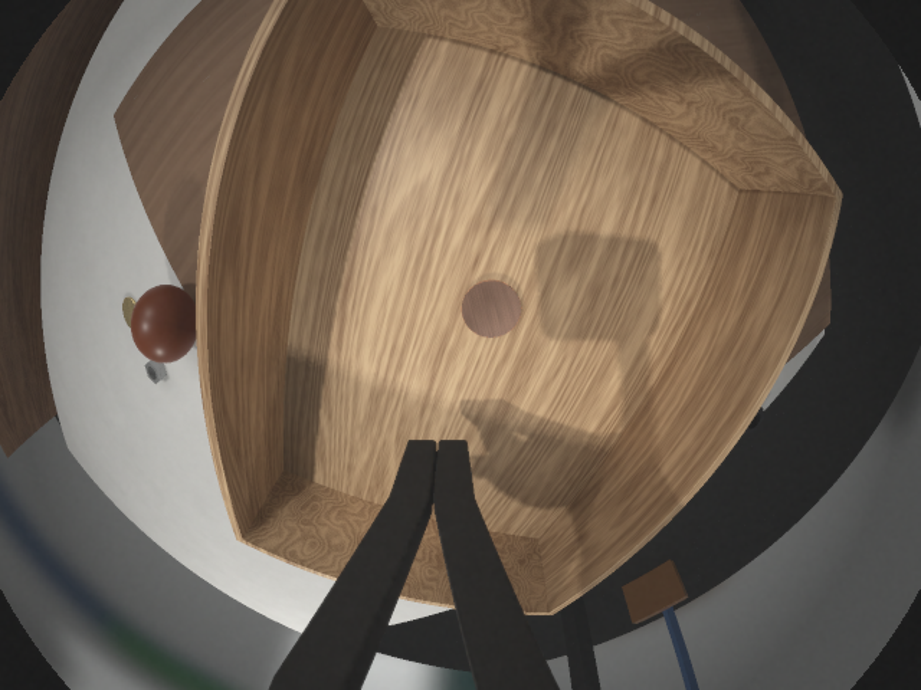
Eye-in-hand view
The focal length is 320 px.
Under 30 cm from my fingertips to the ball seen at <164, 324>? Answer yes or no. yes
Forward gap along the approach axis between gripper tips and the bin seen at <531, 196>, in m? approximately 0.047 m
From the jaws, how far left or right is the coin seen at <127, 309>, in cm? 23.1 cm to the left
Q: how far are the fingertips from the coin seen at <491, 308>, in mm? approximately 62 mm
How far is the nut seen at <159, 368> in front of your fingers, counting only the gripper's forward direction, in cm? approximately 4.9 cm
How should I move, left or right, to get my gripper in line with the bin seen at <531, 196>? right
